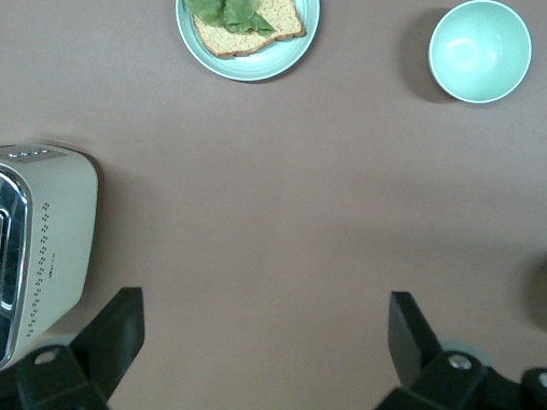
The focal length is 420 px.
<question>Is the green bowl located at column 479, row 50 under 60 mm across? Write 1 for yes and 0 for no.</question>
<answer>0</answer>
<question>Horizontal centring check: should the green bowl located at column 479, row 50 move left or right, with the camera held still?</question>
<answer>left</answer>
